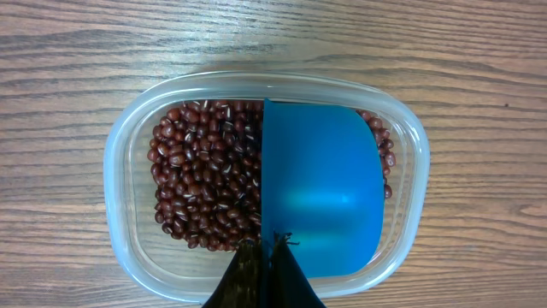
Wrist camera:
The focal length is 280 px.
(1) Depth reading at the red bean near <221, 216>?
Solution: 16 centimetres
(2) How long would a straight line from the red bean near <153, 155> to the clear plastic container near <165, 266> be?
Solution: 12 centimetres
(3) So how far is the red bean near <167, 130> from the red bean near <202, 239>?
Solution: 7 centimetres
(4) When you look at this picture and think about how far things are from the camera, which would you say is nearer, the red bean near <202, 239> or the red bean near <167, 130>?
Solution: The red bean near <167, 130>
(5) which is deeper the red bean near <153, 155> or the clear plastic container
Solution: The clear plastic container
